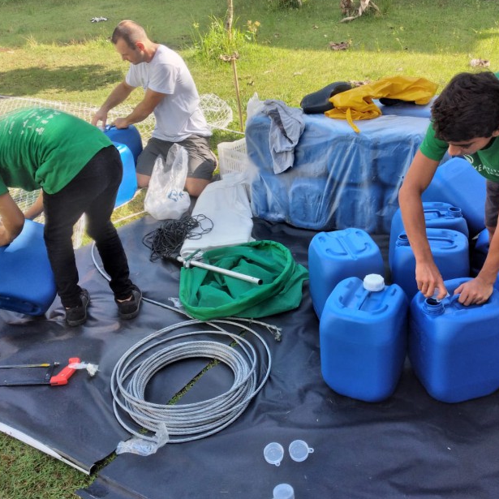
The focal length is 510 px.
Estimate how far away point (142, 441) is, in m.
2.240
